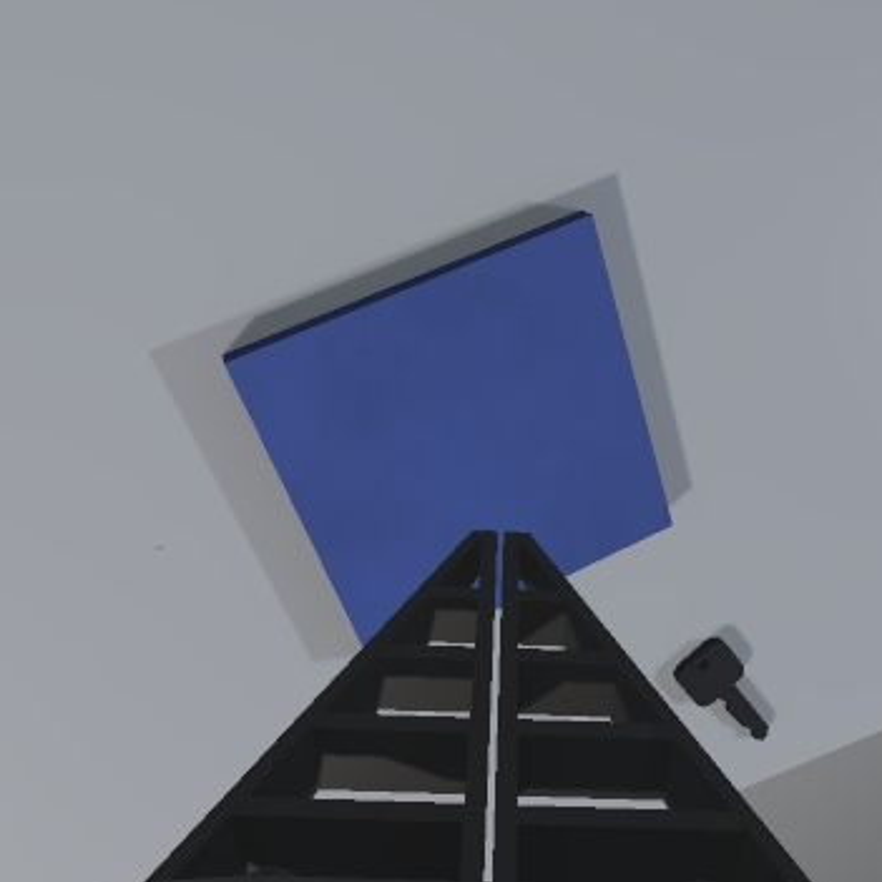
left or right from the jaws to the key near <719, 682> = right
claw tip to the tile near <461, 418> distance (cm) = 8.1
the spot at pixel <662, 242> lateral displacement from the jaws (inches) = right: 1.5
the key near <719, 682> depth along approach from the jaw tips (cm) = 9.1
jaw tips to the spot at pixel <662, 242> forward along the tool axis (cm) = 10.9
